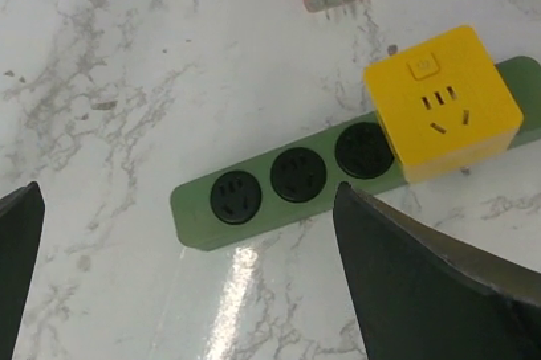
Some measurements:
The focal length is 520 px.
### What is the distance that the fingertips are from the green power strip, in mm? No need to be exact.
Roughly 202 millimetres

